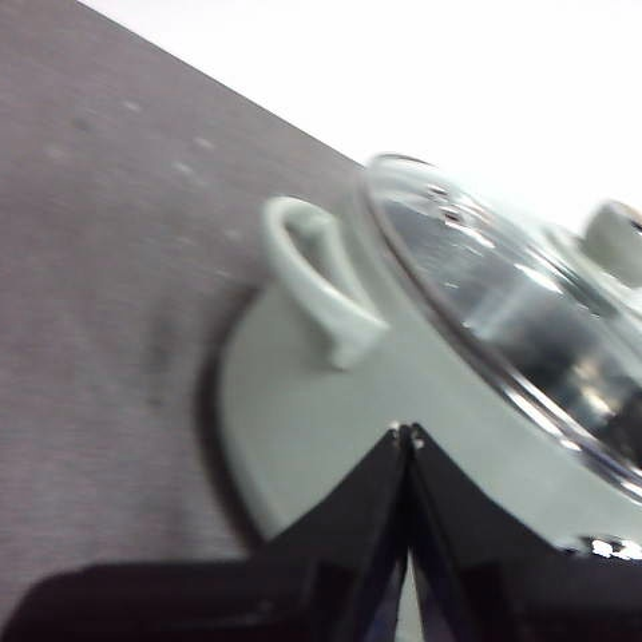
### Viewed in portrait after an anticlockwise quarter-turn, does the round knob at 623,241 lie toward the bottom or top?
top

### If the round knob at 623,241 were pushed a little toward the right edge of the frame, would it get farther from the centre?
yes

